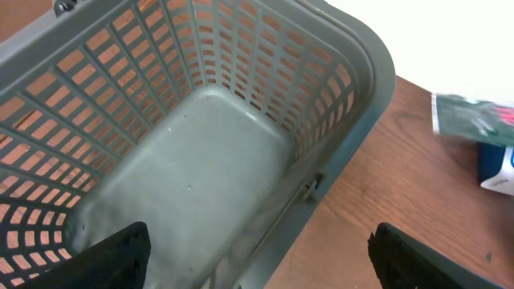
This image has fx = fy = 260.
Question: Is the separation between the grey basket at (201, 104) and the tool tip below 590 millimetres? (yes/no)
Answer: yes

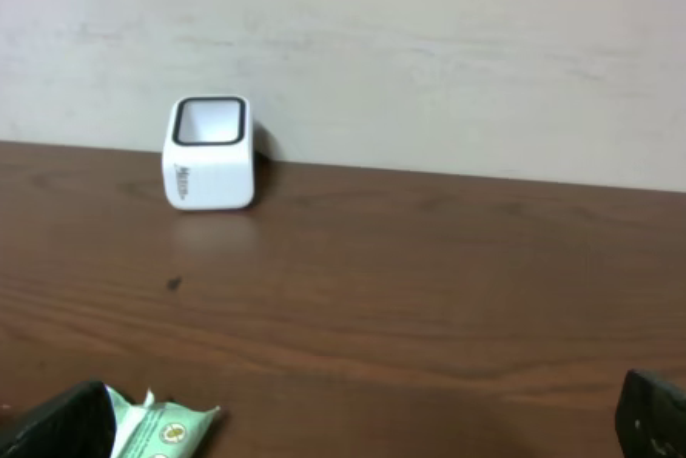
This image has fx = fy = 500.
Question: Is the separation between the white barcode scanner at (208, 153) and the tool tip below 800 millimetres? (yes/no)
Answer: yes

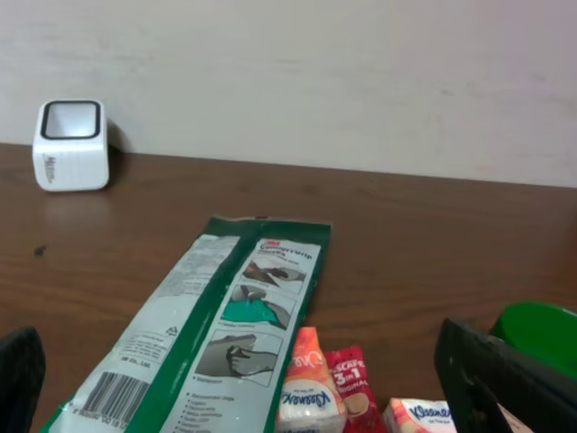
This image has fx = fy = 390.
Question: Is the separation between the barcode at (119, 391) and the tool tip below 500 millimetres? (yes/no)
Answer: yes

